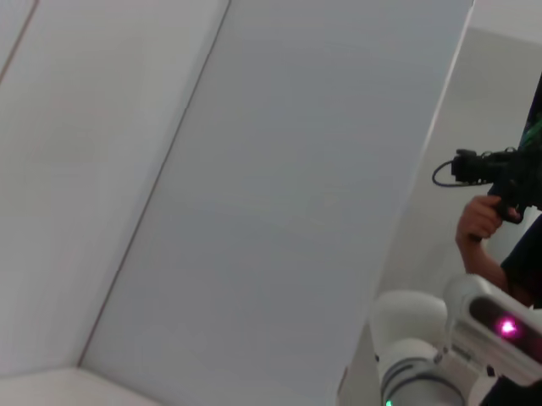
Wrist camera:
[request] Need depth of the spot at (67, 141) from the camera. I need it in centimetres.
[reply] Approximately 60.1cm
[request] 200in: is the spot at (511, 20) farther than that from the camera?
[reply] No
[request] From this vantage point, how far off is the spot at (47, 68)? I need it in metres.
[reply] Approximately 0.531m
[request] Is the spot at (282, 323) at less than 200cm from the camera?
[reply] Yes
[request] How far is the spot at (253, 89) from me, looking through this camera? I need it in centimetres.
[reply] Approximately 85.4cm
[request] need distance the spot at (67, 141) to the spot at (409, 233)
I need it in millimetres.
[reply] Approximately 1344mm
